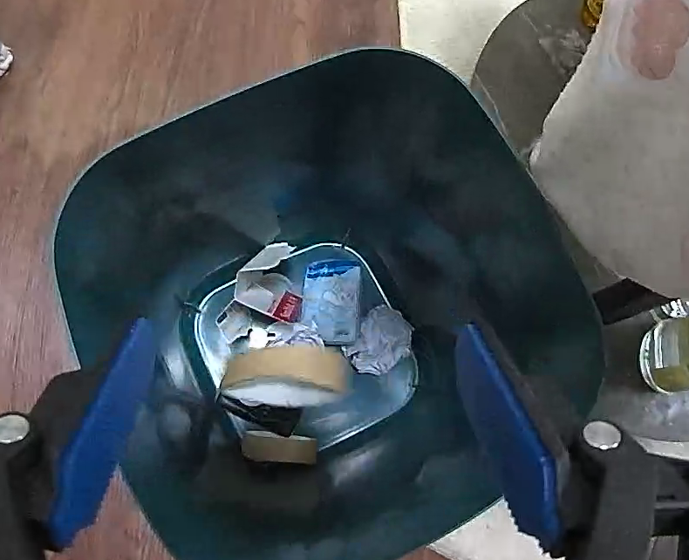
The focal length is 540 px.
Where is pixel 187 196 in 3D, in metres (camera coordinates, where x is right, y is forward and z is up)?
(-0.097, 0.319, 0.050)

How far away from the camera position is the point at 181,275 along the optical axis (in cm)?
44.6

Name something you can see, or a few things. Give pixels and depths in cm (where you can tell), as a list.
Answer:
- blue packet [330,300]: 48.4 cm
- teal trash bin [531,269]: 28.6 cm
- brown tape roll [283,372]
- round side table [524,62]: 45.1 cm

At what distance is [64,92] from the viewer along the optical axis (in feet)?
1.72

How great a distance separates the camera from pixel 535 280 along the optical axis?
0.28m

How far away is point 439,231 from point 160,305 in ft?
0.77

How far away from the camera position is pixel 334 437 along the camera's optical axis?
0.48m

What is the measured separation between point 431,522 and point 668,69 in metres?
0.21

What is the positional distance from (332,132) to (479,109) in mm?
104

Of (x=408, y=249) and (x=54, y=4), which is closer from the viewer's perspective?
(x=408, y=249)

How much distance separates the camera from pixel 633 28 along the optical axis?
147 mm

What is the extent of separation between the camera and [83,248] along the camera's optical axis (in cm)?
24.6

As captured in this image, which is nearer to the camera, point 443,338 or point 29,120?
point 443,338

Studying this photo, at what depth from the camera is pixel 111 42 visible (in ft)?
1.79

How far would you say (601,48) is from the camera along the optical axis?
16.6cm

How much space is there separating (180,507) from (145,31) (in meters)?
0.53

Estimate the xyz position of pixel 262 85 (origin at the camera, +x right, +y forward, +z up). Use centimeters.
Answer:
(-3.8, 24.0, 9.2)

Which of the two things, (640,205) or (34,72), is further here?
(34,72)
